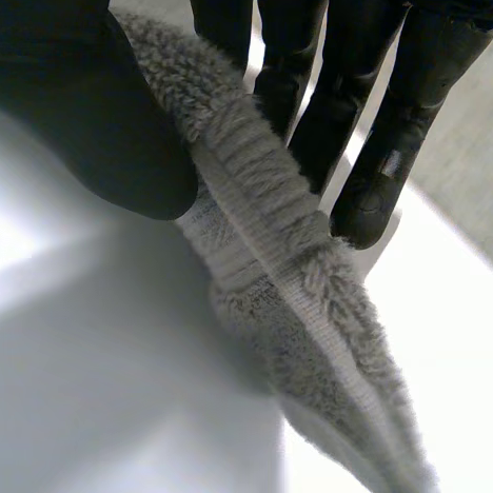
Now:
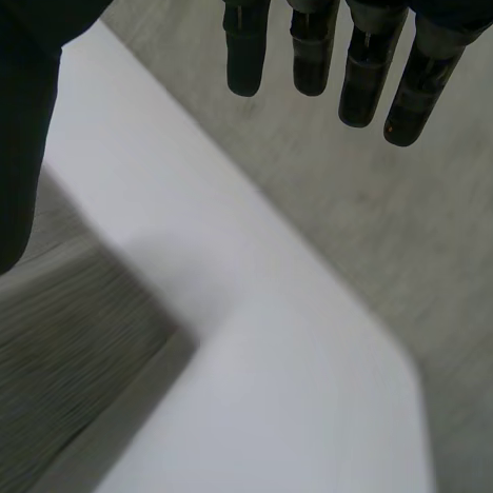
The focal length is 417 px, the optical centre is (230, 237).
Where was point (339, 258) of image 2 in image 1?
out of view
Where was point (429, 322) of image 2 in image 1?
out of view
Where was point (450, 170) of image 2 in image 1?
out of view
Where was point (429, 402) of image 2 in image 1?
out of view
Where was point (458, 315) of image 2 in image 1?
out of view
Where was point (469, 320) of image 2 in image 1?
out of view
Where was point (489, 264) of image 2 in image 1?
out of view
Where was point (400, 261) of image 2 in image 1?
out of view
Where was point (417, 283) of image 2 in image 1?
out of view
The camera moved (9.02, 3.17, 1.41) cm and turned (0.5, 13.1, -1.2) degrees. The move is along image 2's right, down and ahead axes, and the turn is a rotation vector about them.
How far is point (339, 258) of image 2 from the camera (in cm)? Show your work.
In image 1: out of view, so can't triangulate
Estimated depth ≈ 60.4 cm
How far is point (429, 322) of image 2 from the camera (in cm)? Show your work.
In image 1: out of view, so can't triangulate
Estimated depth ≈ 58.1 cm
